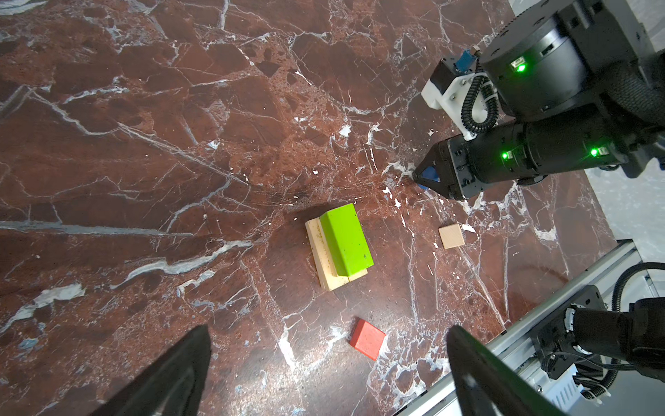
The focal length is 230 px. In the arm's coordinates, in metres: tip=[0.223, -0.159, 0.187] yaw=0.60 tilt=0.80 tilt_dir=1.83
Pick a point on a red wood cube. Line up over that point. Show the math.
Red wood cube: at (368, 337)
Where the gripper would land: (274, 301)
Offset right in the image ≈ 0.107 m
Offset up in the image ≈ -0.038 m
Image right, in the arm's axes = (cos(yaw), sin(yaw)) = (cos(0.60), sin(0.60)) = (0.825, 0.565)
Image up, in the arm's axes = (-sin(yaw), cos(yaw)) = (-0.565, 0.825)
Move = offset right × image right + offset up × image up = 0.107 × (0.825, 0.565) + (-0.038) × (-0.565, 0.825) = (0.110, 0.029) m
Goal = tip + move = (0.223, -0.159) + (0.110, 0.029) = (0.333, -0.130) m
Distance to move = √(0.110² + 0.029²) = 0.114 m
Already lined up (within 0.02 m)? 0.114 ≥ 0.02, so no
